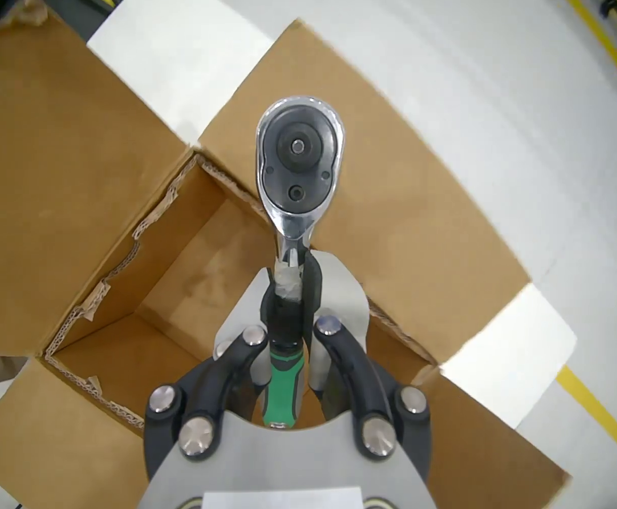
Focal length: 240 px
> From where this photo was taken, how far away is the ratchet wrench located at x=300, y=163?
In this image, the depth of the ratchet wrench located at x=300, y=163 is roughly 0.097 metres.
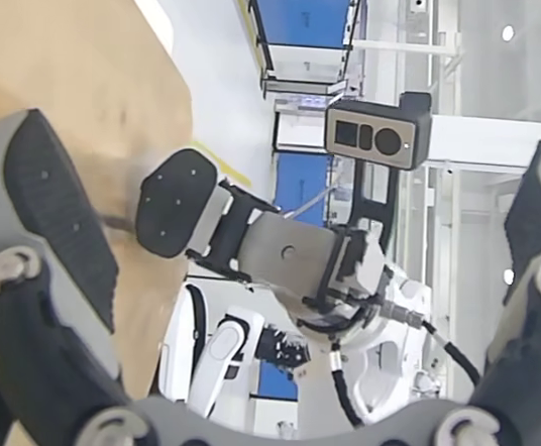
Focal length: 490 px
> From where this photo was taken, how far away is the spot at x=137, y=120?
In this image, the depth of the spot at x=137, y=120 is roughly 0.275 metres.
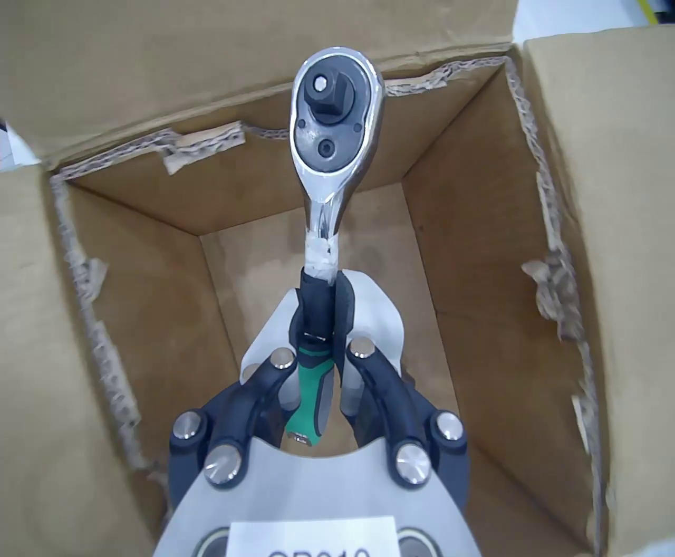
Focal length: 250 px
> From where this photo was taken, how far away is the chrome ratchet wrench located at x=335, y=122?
In this image, the depth of the chrome ratchet wrench located at x=335, y=122 is roughly 0.080 metres.
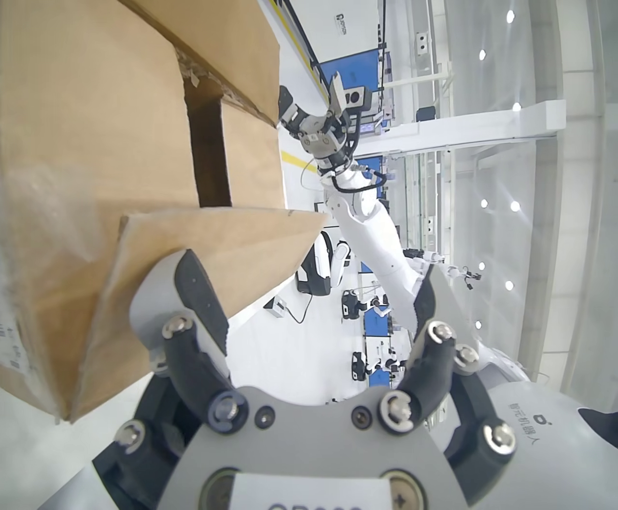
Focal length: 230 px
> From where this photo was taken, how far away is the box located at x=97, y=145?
In this image, the depth of the box located at x=97, y=145 is roughly 0.116 metres.
